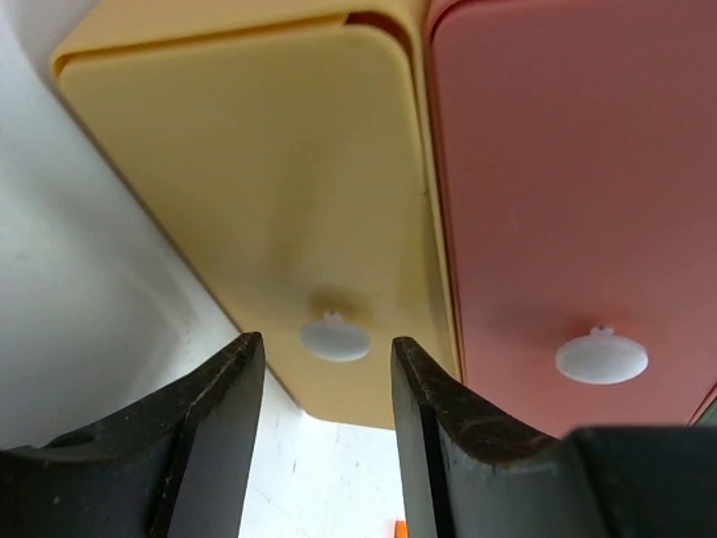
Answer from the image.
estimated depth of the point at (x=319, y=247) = 0.13 meters
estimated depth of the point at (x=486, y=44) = 0.08 meters
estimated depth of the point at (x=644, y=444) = 0.03 meters
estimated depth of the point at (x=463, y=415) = 0.09 meters
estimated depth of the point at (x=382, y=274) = 0.13 meters
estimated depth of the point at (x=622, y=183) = 0.09 meters
